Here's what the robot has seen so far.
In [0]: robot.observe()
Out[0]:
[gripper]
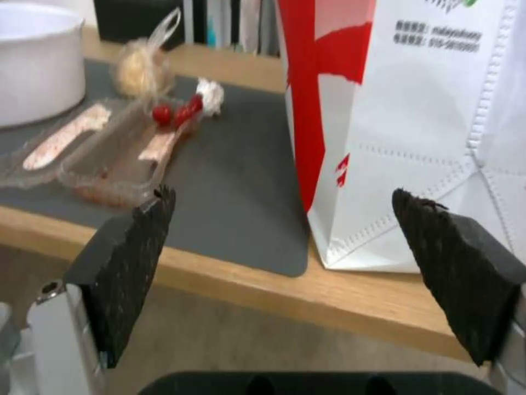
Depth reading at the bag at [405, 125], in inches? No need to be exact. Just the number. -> 8
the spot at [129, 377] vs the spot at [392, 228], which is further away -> spot at [129, 377]
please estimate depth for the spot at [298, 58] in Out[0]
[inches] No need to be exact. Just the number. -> 9
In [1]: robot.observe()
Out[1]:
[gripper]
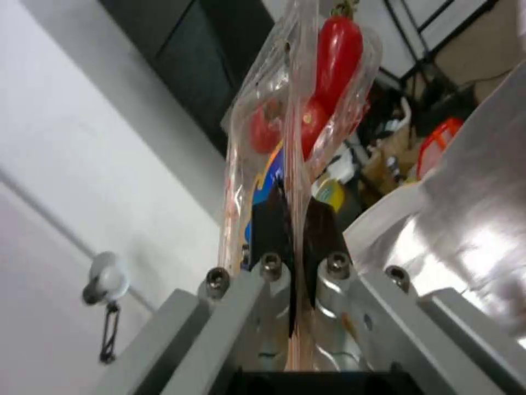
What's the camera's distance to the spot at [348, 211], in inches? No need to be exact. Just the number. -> 40
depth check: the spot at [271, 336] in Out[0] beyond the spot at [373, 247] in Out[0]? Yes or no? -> yes
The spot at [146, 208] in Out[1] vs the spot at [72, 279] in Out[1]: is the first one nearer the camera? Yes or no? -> yes
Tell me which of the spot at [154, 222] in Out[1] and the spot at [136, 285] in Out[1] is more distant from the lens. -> spot at [136, 285] in Out[1]
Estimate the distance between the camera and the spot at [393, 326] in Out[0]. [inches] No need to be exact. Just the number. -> 9
